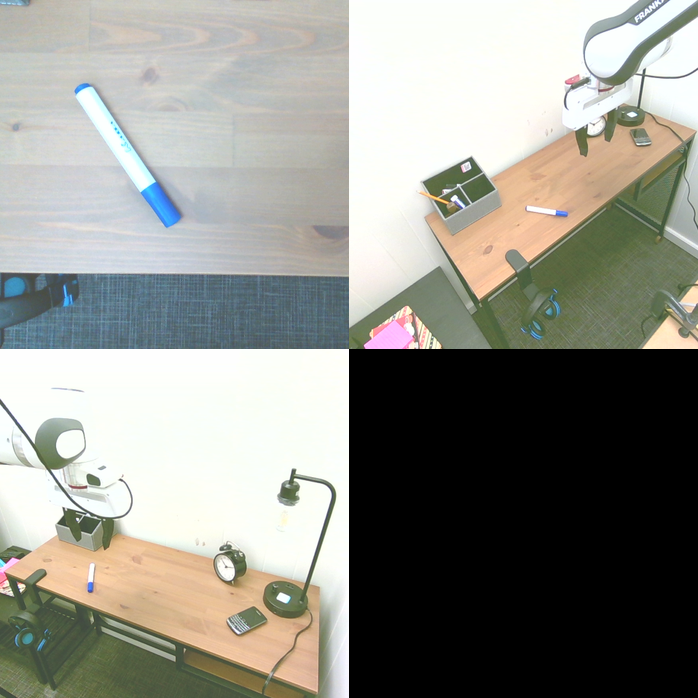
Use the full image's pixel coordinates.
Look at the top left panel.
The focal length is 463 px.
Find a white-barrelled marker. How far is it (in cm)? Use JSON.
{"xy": [125, 154], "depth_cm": 36.3}
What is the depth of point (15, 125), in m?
0.38
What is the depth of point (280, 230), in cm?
37.8
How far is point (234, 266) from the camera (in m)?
0.38
